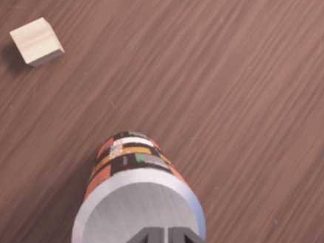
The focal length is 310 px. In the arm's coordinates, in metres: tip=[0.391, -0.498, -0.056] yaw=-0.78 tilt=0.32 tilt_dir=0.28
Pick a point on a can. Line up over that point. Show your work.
Can: at (131, 199)
Where the gripper would land: (156, 212)
Gap right in the image: about -0.010 m
Gap up in the image: about 0.006 m
Image right, in the arm's axes = (cos(yaw), sin(yaw)) = (cos(-0.78), sin(-0.78)) = (0.711, -0.703)
Image up, in the arm's axes = (-sin(yaw), cos(yaw)) = (0.703, 0.711)
Move = gap right * image right + gap up * image up = -0.010 * (0.711, -0.703) + 0.006 * (0.703, 0.711) = (-0.003, 0.011) m
Goal = tip + move = (0.391, -0.498) + (-0.003, 0.011) = (0.388, -0.487) m
Distance to move = sqrt((-0.003)^2 + 0.011^2) = 0.011 m
Lined up before the move (within 0.02 m)? 0.011 < 0.02, so yes
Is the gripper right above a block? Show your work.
Block: at (37, 42)
Where the gripper would land: (156, 212)
Gap right in the image: about -0.072 m
Gap up in the image: about 0.082 m
Image right, in the arm's axes = (cos(yaw), sin(yaw)) = (cos(-0.78), sin(-0.78)) = (0.711, -0.703)
Image up, in the arm's axes = (-sin(yaw), cos(yaw)) = (0.703, 0.711)
Move = gap right * image right + gap up * image up = -0.072 * (0.711, -0.703) + 0.082 * (0.703, 0.711) = (0.006, 0.109) m
Goal = tip + move = (0.391, -0.498) + (0.006, 0.109) = (0.397, -0.389) m
Distance to move = sqrt(0.006^2 + 0.109^2) = 0.109 m
Lined up (within 0.02 m)? 0.109 >= 0.02, so no
